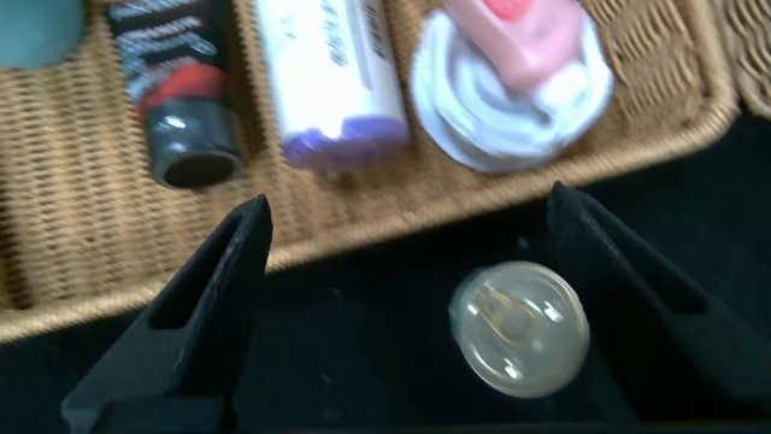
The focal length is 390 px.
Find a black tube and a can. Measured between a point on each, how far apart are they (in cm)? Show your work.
Black tube: at (181, 89), depth ≈ 18.8 cm
Can: at (519, 328), depth ≈ 19.8 cm
Gap in the image plane ≈ 20.5 cm
Depth gap = 19.8 - 18.8 = 1.0 cm
Straight-line distance = √(gap in the image plane² + depth gap²) = √(20.5² + 1.0²) = 20.5 cm
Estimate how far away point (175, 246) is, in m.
0.228
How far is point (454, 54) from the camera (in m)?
0.204
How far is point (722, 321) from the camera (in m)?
0.071
